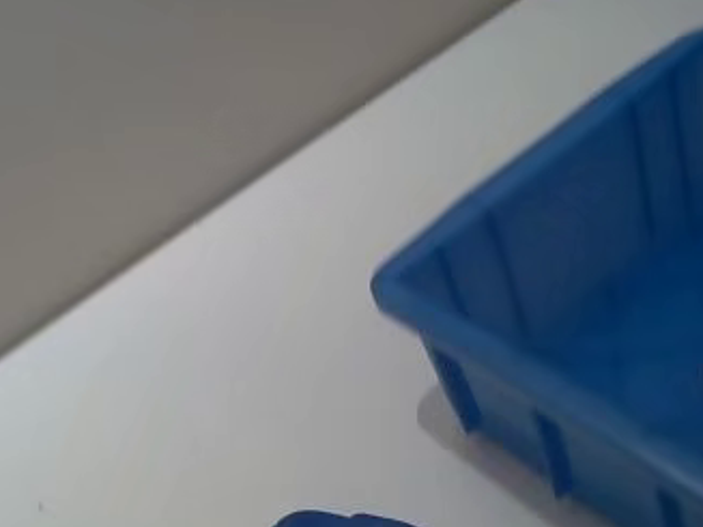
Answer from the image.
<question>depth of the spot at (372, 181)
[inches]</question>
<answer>About 18 in from the camera.</answer>
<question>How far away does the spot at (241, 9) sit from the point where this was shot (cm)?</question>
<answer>I'd say 49 cm.</answer>
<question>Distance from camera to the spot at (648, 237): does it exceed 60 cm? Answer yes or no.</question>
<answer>No</answer>
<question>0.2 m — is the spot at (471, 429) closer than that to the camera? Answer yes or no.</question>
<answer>No</answer>
